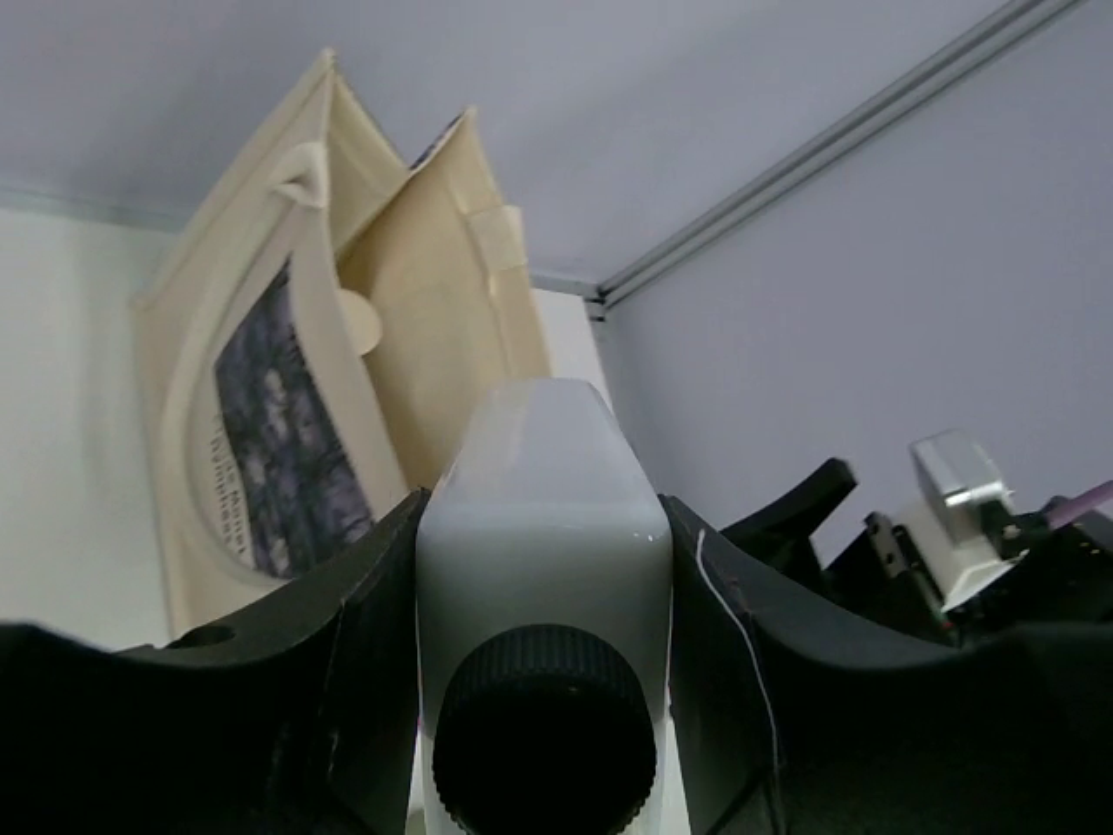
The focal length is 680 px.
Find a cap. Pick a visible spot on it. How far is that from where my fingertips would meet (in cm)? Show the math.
Where the fingertips would meet: at (550, 512), depth ≈ 14.9 cm
Cap: at (543, 738), depth ≈ 9.6 cm
Forward = object depth - fingertip depth = 9.6 - 14.9 = -5.3 cm
Right of the fingertips ≈ 0.0 cm
Down from the fingertips ≈ 2.6 cm
Distance = √(forward² + right² + down²) = √((-5.3)² + 0.0² + 2.6²) = 5.9 cm
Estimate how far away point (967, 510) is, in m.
0.30
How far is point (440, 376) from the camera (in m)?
0.46
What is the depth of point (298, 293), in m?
0.35
